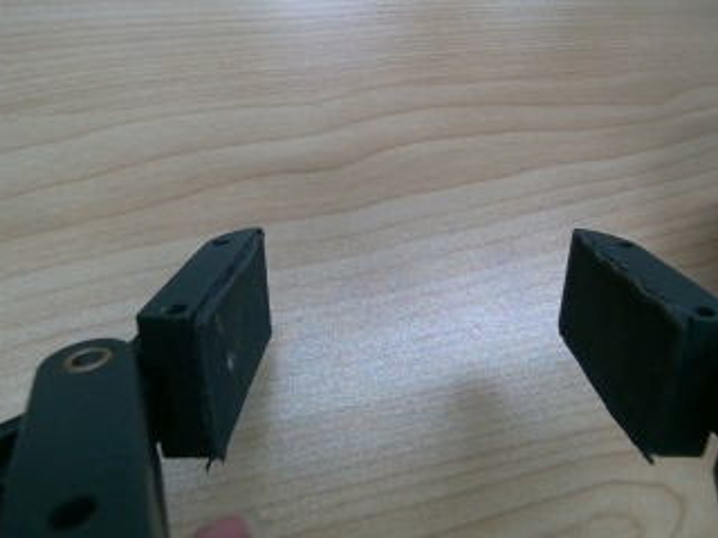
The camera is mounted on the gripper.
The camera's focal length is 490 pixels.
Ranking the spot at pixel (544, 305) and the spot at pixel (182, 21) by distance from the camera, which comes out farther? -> When the spot at pixel (544, 305) and the spot at pixel (182, 21) are compared by camera distance, the farther is the spot at pixel (182, 21).
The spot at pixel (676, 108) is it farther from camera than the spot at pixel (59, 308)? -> Yep
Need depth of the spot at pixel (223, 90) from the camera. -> The camera is separated from the spot at pixel (223, 90) by 6.3 inches.
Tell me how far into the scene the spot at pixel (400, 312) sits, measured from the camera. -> From the lens, the spot at pixel (400, 312) is about 5.1 inches away.
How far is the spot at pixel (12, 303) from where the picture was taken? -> Relative to the camera, the spot at pixel (12, 303) sits at a depth of 4.8 inches.
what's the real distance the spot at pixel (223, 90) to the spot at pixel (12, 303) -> The spot at pixel (223, 90) and the spot at pixel (12, 303) sit about 3.4 inches from each other.
